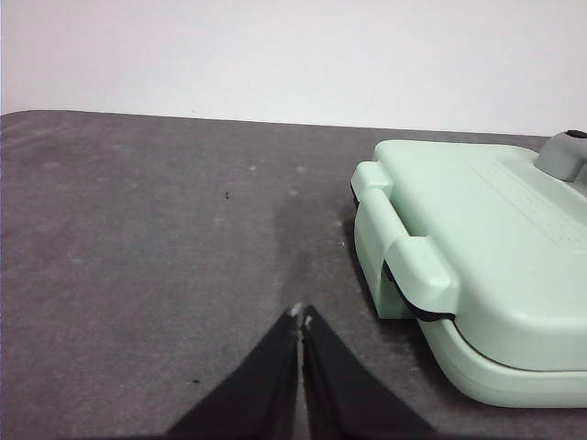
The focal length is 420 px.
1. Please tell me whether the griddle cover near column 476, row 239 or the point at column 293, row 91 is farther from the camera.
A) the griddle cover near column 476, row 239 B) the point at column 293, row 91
B
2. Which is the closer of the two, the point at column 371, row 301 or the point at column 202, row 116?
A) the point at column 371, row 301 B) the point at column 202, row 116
A
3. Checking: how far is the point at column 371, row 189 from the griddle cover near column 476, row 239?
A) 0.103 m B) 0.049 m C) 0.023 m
A
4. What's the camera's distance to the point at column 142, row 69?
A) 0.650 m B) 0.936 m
A
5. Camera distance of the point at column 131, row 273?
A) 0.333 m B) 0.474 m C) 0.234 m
A
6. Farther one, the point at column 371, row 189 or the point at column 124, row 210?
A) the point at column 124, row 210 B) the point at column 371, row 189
A
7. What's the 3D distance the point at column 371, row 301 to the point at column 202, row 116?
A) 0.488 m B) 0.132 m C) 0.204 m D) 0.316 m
A
